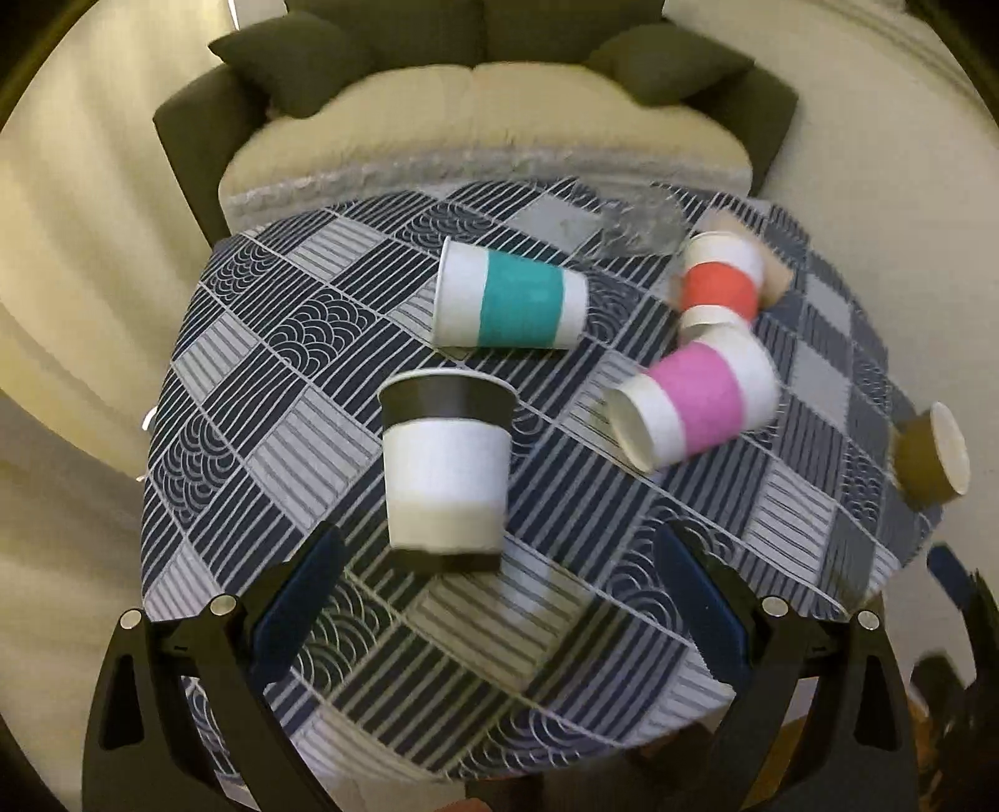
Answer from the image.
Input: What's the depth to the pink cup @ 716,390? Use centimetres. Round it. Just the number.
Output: 19
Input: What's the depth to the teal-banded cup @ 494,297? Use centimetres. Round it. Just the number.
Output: 21
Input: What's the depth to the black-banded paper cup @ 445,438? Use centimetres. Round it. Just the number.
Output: 17
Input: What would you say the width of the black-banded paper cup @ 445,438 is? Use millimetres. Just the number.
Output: 60
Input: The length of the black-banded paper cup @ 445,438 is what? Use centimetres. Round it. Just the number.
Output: 9
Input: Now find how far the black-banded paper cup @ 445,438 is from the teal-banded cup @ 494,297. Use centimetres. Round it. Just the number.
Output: 9
